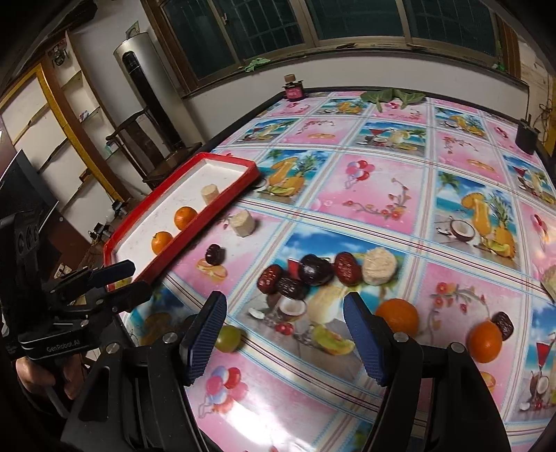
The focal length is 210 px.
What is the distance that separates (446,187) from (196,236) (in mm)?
347

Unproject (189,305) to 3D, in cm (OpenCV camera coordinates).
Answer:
(-10.7, 7.5, 21.7)

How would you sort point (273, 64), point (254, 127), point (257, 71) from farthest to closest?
point (257, 71) → point (273, 64) → point (254, 127)

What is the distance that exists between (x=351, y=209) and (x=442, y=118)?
0.362 meters

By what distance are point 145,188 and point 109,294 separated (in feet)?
7.144

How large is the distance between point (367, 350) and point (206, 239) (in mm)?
252

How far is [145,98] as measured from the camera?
1.232m

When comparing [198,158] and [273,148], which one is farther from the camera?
[198,158]

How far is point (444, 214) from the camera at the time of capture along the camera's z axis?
7.51 inches

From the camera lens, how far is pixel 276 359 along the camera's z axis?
15.9cm

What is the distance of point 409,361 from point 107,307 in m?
0.183

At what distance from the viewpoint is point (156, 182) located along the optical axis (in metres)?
1.365

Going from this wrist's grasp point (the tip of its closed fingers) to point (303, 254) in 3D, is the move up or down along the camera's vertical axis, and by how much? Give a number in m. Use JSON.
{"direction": "up", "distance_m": 0.021}

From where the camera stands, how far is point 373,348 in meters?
0.072

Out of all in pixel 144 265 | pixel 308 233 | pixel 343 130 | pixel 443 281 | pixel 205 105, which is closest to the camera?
pixel 443 281

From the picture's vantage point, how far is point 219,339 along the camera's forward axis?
0.536 ft

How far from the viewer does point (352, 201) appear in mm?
242

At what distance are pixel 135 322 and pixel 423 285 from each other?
1.109 feet

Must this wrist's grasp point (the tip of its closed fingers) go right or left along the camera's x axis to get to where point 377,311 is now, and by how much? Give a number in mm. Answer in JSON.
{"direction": "right", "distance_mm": 69}

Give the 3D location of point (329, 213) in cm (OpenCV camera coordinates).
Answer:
(5.3, -3.0, 24.1)

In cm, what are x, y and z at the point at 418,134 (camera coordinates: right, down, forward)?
(24.3, -18.9, 29.4)

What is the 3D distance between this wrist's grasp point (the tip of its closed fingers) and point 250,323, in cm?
7.8

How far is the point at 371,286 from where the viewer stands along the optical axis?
17.5 cm

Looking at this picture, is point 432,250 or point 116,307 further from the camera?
point 432,250

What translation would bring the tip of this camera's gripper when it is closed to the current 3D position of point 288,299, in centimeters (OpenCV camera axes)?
(0.4, 1.9, 6.3)

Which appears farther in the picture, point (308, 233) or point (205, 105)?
point (205, 105)

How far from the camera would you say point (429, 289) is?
0.503ft
